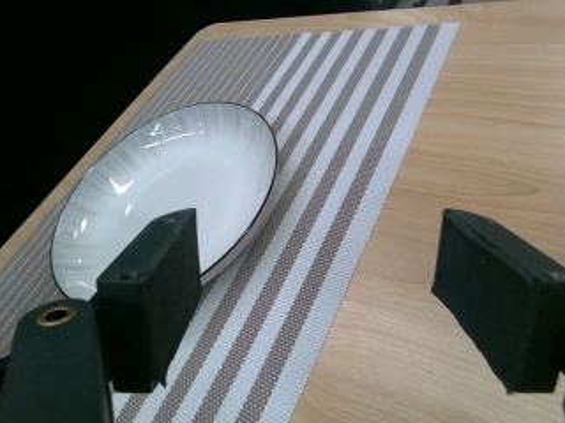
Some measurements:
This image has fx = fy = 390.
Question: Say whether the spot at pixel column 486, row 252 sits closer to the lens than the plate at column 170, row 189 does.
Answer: yep

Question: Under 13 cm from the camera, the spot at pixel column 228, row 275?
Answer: nope

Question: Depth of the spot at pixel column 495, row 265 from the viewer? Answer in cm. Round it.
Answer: 8 cm

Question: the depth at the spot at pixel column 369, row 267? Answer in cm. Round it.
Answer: 21 cm

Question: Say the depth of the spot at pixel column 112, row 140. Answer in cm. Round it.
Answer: 40 cm

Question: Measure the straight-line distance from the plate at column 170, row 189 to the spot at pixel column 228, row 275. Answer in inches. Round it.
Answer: 4 in

